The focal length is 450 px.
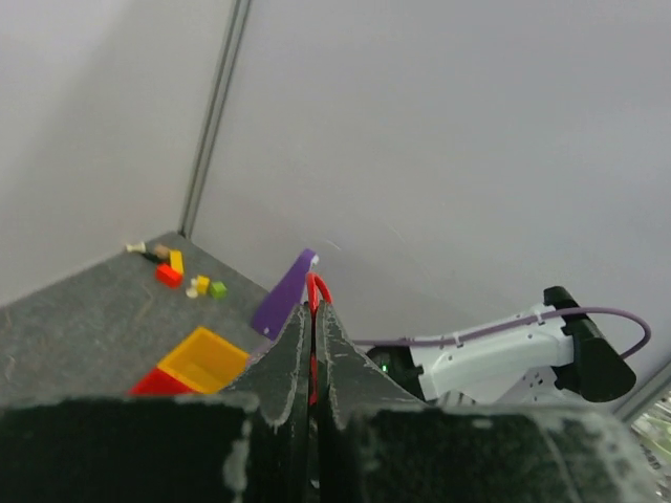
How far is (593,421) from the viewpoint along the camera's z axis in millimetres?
33

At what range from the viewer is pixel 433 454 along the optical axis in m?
0.039

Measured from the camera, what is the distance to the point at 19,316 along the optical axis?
0.741 metres

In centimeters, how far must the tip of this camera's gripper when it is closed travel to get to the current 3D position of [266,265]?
95.7

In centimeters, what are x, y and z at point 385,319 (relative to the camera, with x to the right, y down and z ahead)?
(11.0, 15.2, 102.1)

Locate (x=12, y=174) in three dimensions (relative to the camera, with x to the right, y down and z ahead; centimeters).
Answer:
(-48.2, -11.5, 64.8)

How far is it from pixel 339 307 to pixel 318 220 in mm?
212

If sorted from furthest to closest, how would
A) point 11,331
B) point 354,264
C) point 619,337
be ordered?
point 354,264, point 619,337, point 11,331

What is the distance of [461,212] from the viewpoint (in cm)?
87.5

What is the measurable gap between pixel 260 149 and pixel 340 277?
33.7 cm

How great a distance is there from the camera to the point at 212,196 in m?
1.091

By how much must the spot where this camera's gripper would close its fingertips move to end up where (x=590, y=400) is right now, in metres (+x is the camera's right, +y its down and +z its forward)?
(0.311, 0.159, 0.396)

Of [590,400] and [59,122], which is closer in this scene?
[590,400]

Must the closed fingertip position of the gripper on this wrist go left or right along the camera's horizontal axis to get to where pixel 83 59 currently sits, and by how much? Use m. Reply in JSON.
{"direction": "left", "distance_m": 0.370}

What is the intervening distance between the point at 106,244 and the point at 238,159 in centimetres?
33.8

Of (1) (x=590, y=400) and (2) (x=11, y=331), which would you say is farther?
(2) (x=11, y=331)

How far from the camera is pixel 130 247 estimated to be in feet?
3.217

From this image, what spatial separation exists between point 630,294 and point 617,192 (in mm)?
189

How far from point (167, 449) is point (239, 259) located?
111.2cm

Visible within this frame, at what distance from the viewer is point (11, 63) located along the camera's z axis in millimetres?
567

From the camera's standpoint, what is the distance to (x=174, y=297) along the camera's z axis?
921mm

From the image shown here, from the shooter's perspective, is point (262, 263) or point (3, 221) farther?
point (262, 263)

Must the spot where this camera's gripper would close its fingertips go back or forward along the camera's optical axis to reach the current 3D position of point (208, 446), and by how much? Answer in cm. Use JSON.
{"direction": "back", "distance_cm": 10.7}

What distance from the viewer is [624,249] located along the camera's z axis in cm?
79.1

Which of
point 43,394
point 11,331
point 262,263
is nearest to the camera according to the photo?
point 43,394

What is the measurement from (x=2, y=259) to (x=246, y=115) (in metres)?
0.539

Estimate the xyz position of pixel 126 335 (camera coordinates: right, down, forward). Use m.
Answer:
(-0.377, 0.152, 0.795)
